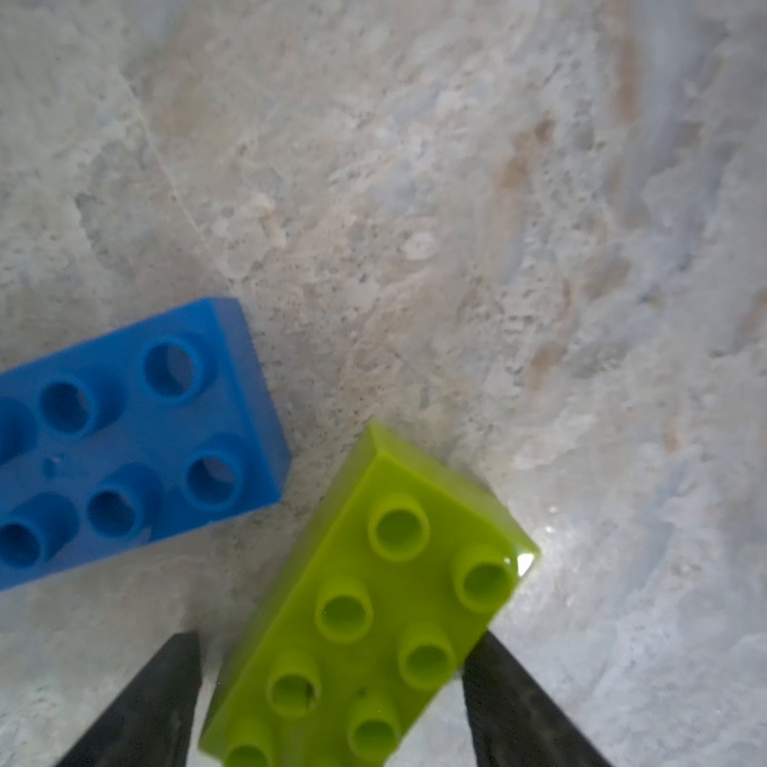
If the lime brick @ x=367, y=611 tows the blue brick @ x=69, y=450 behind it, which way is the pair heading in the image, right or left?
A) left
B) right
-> B) right
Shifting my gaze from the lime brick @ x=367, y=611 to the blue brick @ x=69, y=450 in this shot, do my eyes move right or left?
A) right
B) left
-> B) left
